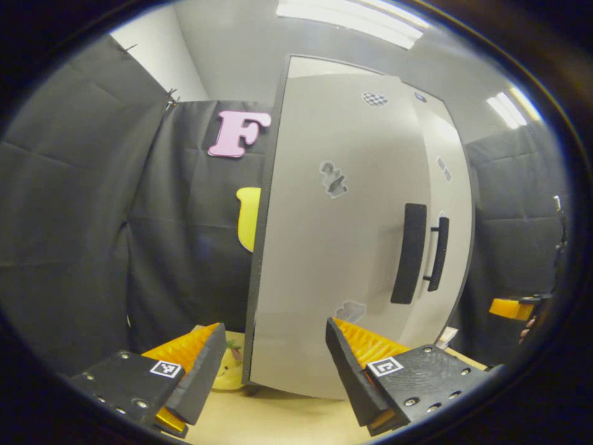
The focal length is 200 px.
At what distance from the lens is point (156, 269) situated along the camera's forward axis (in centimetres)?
72.4

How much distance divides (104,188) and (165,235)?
385 mm

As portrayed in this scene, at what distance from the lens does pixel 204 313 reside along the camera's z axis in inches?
31.29

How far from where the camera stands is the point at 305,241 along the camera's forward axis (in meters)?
0.30

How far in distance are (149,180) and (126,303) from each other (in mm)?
719

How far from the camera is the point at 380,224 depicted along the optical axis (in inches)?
10.73

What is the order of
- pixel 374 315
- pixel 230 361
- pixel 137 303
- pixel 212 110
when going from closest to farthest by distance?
pixel 374 315
pixel 230 361
pixel 137 303
pixel 212 110

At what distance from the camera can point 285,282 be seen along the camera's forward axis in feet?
0.99

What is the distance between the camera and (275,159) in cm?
33.0

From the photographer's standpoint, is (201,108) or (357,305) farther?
(201,108)

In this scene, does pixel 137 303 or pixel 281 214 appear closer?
pixel 281 214

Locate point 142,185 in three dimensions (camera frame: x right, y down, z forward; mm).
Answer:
(-744, -212, 732)

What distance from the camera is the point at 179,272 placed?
76.9cm

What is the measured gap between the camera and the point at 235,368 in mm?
418

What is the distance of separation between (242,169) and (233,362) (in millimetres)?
903

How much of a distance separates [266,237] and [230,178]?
0.66 metres

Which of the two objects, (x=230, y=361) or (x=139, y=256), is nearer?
(x=230, y=361)

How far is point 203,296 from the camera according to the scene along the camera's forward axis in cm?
79.5

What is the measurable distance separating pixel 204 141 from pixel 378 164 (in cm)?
92.2

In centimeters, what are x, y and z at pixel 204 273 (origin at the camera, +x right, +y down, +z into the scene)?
(-41.2, 26.7, 80.1)

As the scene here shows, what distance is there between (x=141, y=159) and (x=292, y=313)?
102.8 centimetres

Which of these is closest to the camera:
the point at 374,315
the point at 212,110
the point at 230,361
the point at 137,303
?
the point at 374,315

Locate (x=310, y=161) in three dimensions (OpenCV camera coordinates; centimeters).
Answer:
(2.5, -11.5, 31.5)
